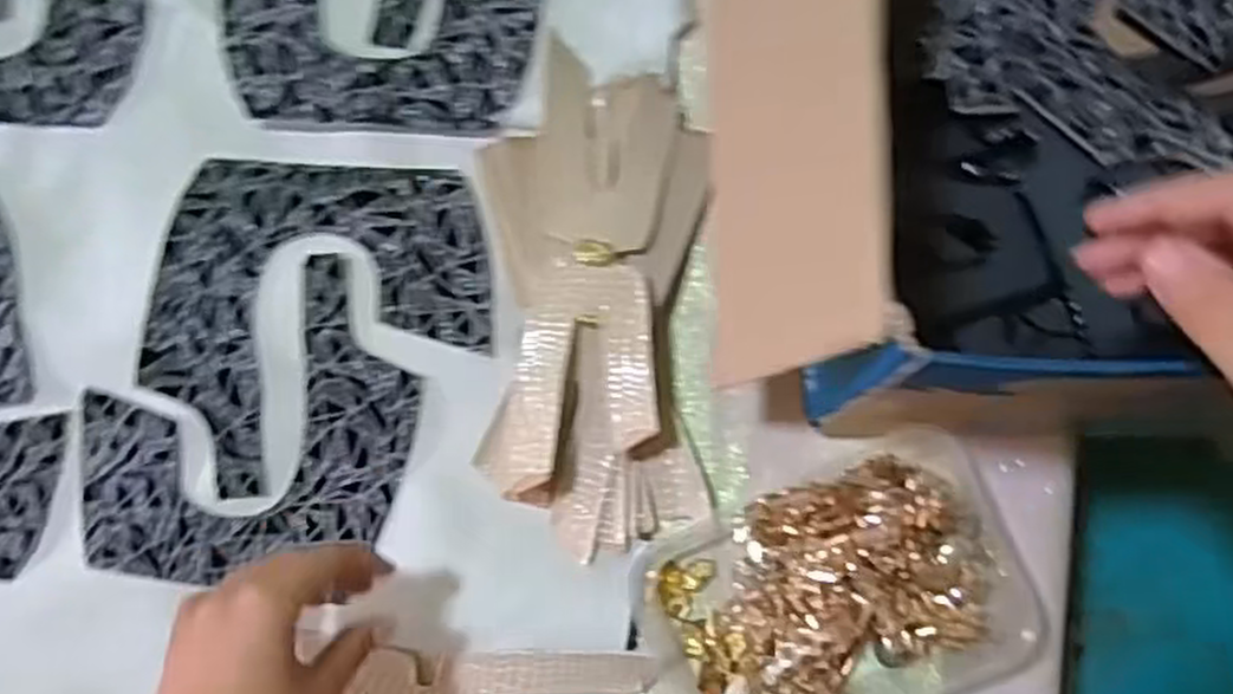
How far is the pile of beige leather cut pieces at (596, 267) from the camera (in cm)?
48.9
